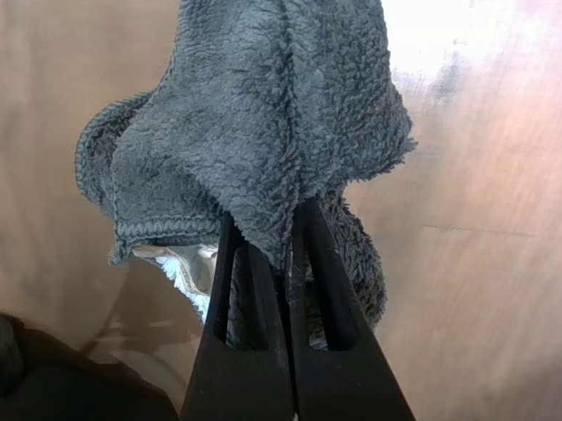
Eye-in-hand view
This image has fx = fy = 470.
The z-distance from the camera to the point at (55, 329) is 525 mm.
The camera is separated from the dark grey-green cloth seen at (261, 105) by 107 mm.
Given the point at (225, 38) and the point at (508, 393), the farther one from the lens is the point at (508, 393).
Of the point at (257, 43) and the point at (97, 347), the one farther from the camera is the point at (97, 347).
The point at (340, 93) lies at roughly 110 mm from the camera.
